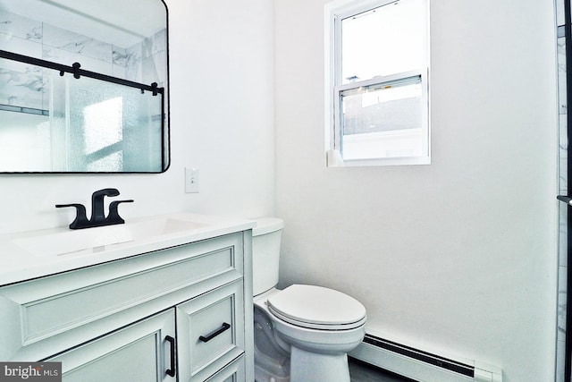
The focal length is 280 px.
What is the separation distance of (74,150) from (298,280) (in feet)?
4.51

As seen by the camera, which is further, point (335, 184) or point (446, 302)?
point (335, 184)

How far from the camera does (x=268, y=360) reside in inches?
58.4

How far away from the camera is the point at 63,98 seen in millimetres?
1003

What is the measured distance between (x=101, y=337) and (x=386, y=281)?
1.31m

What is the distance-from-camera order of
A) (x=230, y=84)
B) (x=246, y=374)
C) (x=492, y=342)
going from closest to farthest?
(x=246, y=374) < (x=492, y=342) < (x=230, y=84)

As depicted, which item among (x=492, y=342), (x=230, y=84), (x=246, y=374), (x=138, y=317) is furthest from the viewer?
(x=230, y=84)

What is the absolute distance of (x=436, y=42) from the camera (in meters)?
1.38

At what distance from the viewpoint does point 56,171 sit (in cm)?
98

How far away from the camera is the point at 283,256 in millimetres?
1883

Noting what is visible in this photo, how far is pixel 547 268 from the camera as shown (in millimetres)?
1165

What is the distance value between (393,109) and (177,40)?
3.88 ft

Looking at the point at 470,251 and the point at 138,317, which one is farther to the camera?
the point at 470,251

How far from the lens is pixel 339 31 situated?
1.78 metres

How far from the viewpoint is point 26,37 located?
3.04 feet

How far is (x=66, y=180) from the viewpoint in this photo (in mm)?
1013

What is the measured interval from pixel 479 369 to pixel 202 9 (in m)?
2.16

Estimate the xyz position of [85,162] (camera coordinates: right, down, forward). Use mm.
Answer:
(-753, -107, 1056)

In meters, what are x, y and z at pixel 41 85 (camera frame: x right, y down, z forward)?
(-0.83, -0.36, 0.95)

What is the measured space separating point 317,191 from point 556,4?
51.4 inches

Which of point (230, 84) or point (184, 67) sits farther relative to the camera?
point (230, 84)

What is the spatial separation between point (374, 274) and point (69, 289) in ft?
4.49

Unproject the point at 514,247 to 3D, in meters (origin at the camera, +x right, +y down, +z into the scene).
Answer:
(0.99, 0.24, 1.22)
